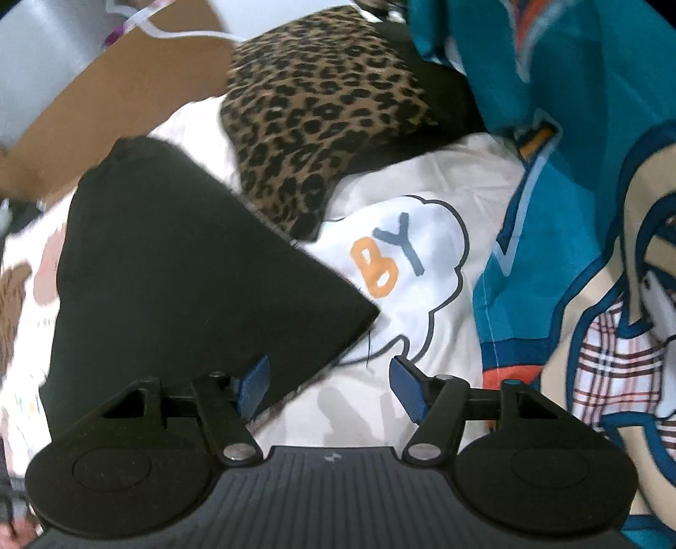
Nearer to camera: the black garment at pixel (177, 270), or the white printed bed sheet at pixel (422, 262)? white printed bed sheet
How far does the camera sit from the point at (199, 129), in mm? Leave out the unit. 393
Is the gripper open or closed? It is open.
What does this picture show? A black gripper is held above a bed-like surface with a white printed sheet, on which lie a black cloth and a leopard-print cloth, with a colourful patterned fabric to the right.
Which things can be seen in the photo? A black gripper, a black cloth, a leopard-print cloth, a white printed sheet, a teal patterned fabric, a brown board-like panel and a white cable.
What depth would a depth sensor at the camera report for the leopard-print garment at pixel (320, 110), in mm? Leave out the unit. 254
